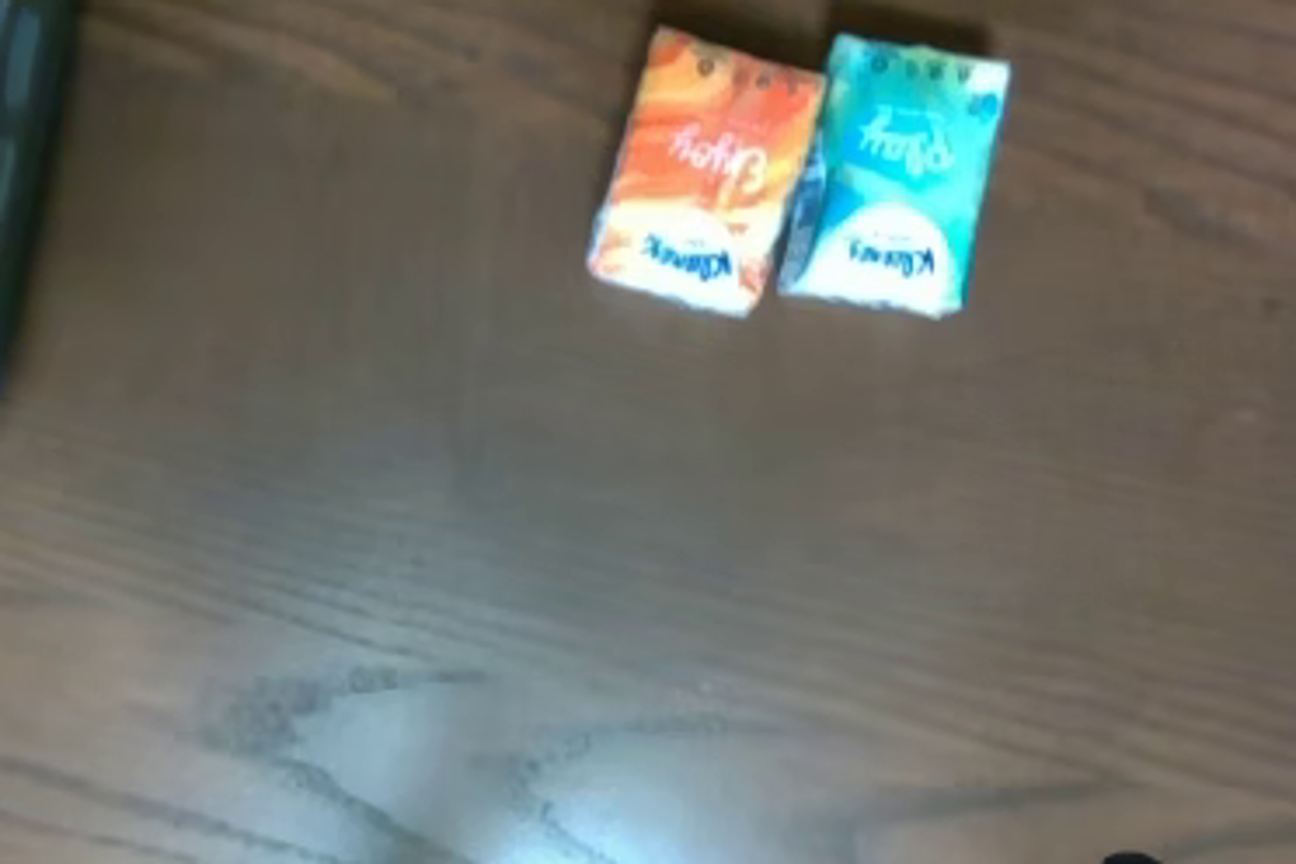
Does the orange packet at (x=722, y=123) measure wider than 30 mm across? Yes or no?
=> yes
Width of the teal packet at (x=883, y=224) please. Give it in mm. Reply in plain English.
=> A gripper closing on the teal packet at (x=883, y=224) needs an opening of about 50 mm.
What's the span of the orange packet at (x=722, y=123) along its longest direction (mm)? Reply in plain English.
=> A ruler laid along the orange packet at (x=722, y=123) would read about 73 mm.
